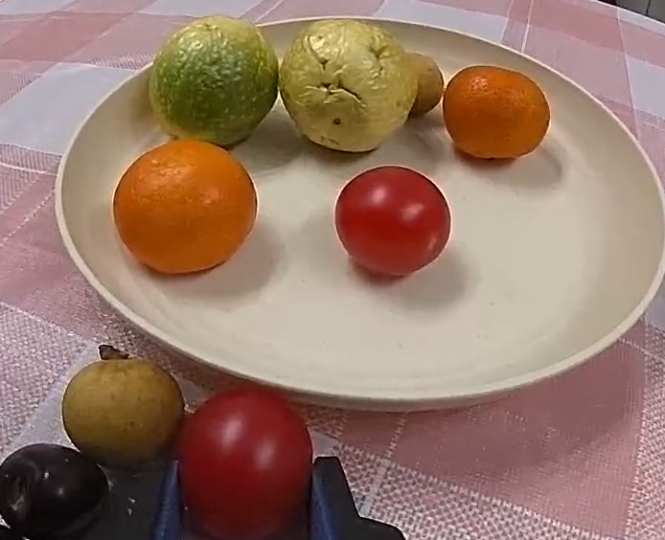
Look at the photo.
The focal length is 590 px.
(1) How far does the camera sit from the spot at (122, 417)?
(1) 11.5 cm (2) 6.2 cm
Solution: 1
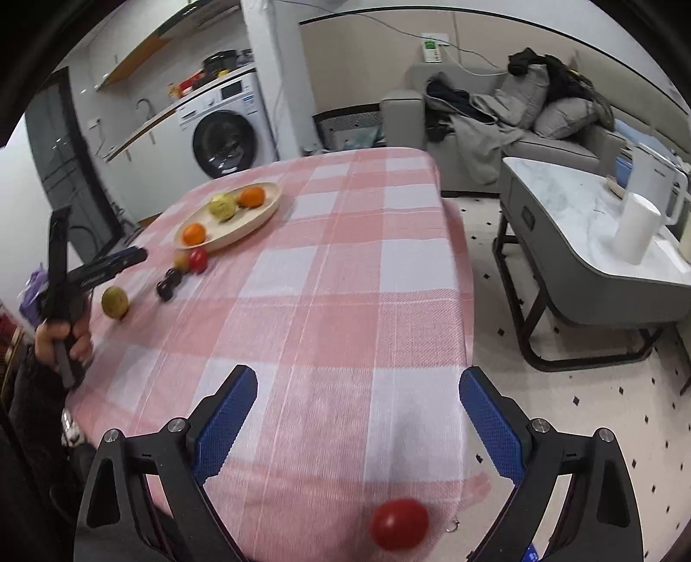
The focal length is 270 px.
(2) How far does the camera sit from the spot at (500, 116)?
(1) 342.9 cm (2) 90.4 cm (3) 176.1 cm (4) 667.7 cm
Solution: 2
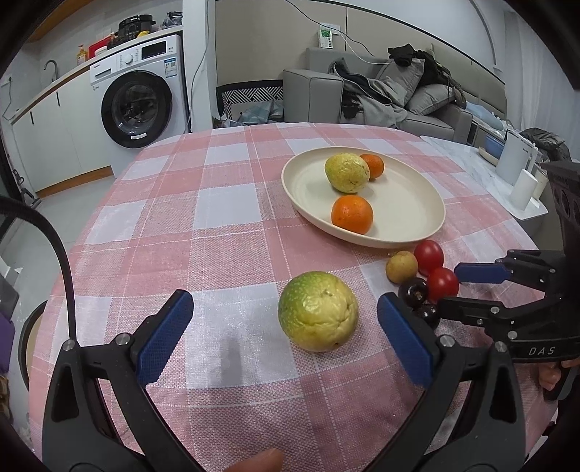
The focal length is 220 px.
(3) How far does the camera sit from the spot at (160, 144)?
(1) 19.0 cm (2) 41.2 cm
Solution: 2
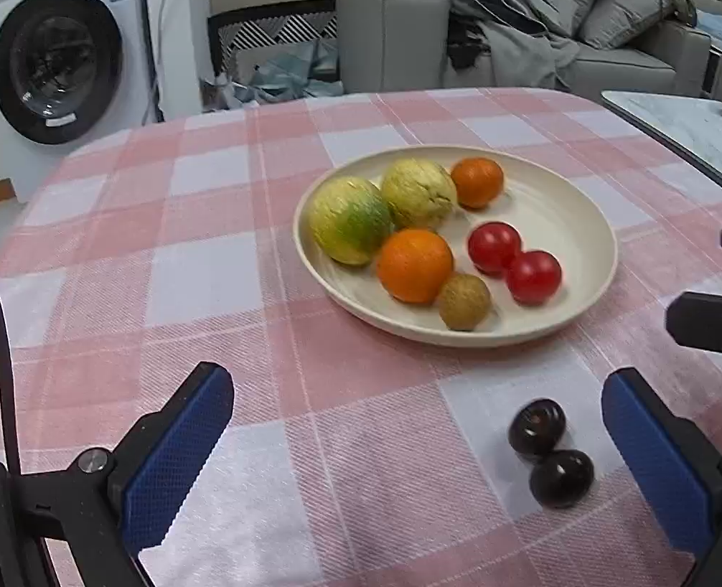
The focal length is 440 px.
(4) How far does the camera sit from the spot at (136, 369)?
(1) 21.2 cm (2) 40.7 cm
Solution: 1
